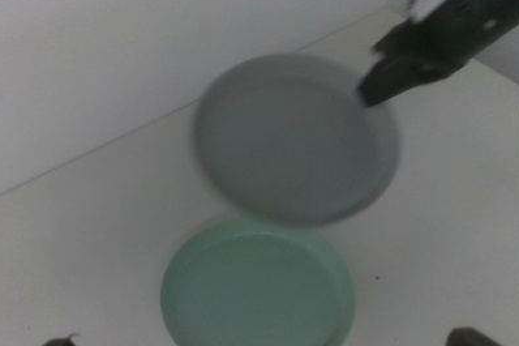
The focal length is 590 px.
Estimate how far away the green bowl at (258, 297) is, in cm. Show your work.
Real size ≈ 18.9 cm
Opposite edges: (162, 285), (351, 322)
Size in pixels = √((351 − 162)² + (322 − 285)²) = 193 px
Distance = focal length × real size / size in pixels = 590 × 18.9 / 193 = 57.8 cm
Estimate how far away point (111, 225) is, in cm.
65.8
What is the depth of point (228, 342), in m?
0.560
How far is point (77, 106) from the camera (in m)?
0.666
